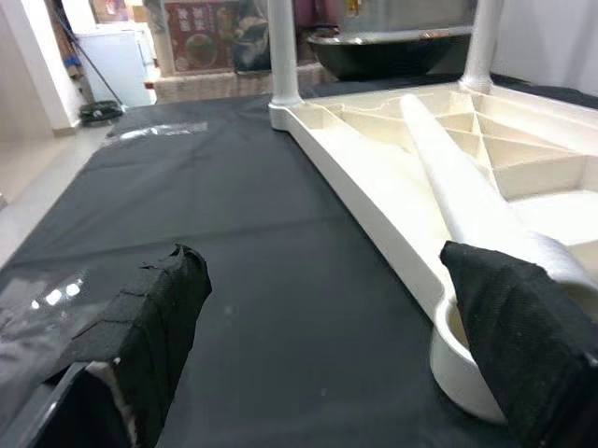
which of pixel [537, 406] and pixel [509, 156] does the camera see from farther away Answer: pixel [509, 156]
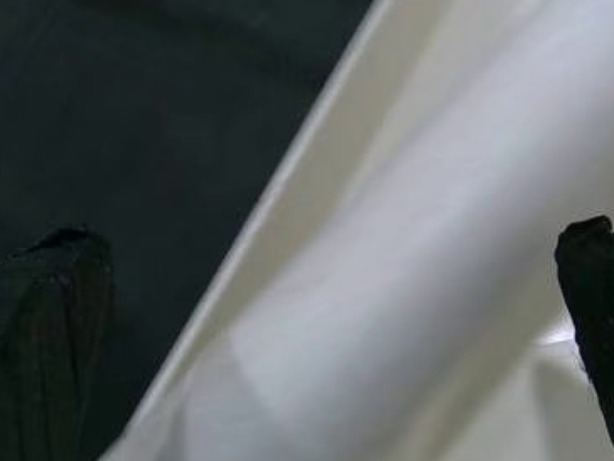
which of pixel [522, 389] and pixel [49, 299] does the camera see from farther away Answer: pixel [522, 389]
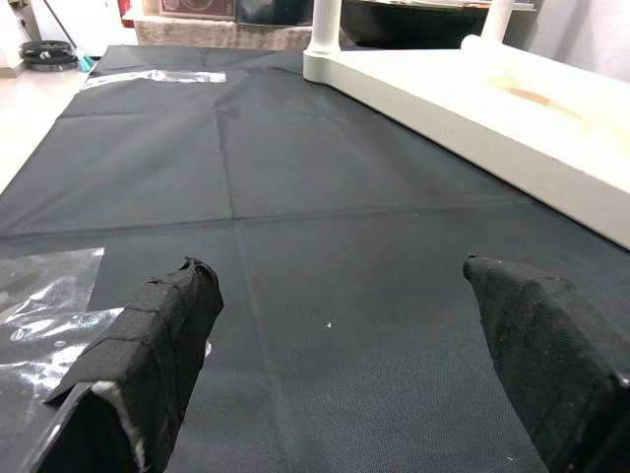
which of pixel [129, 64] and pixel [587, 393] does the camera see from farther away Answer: pixel [129, 64]
